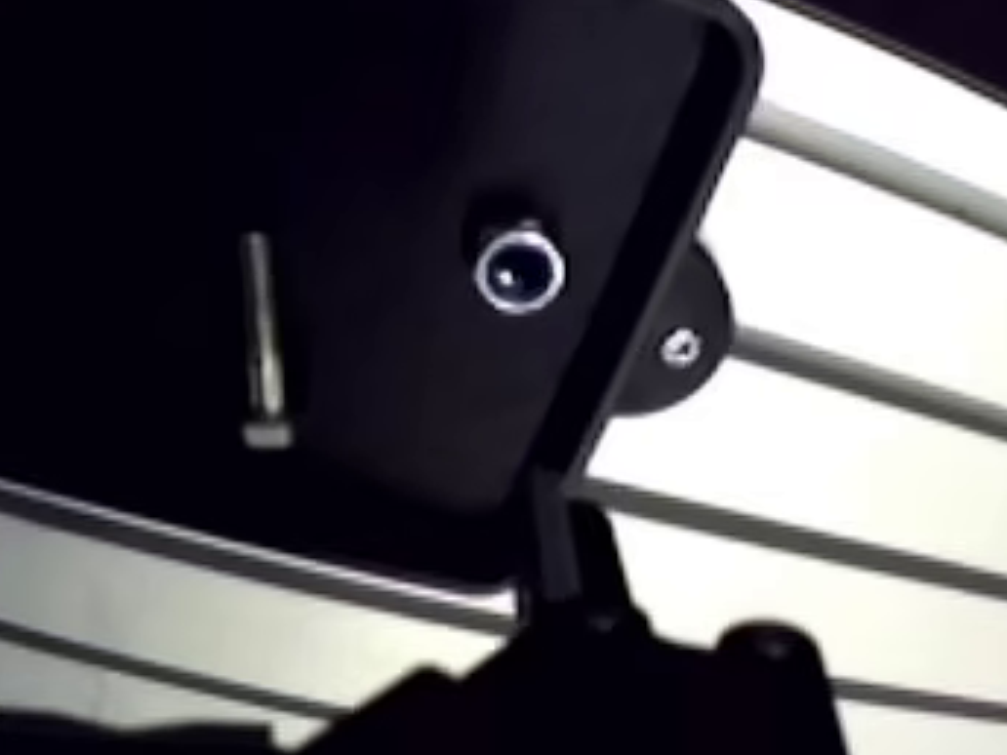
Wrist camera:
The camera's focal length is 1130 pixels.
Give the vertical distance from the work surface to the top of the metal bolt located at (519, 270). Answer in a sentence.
Measured up from the work surface, the highest point of the metal bolt located at (519, 270) is at 16mm.
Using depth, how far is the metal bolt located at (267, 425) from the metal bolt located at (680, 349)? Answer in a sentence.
Measured point to point, the metal bolt located at (267, 425) and the metal bolt located at (680, 349) are 90mm apart.
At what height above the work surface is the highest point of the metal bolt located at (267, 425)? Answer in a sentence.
Measured up from the work surface, the highest point of the metal bolt located at (267, 425) is at 22mm.
